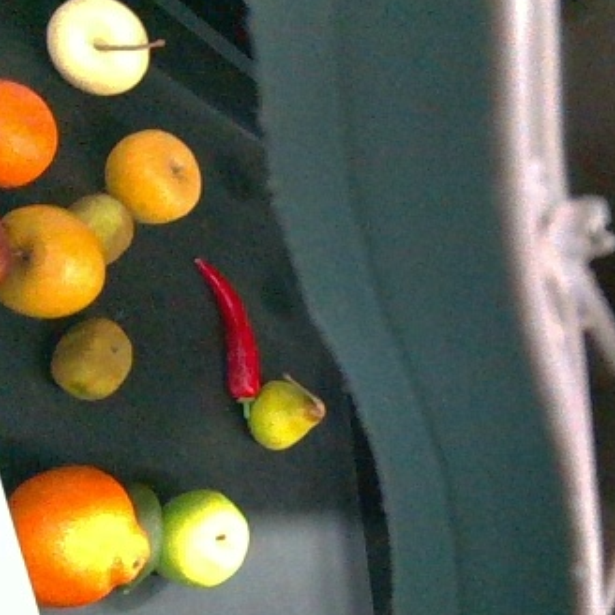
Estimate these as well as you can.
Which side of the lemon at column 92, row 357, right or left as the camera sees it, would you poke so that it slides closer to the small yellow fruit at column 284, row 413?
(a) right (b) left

(b) left

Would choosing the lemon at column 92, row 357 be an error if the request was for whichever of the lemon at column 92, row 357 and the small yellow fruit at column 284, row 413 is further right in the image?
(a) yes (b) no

(a) yes

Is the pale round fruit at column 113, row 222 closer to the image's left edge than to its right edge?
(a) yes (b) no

(a) yes

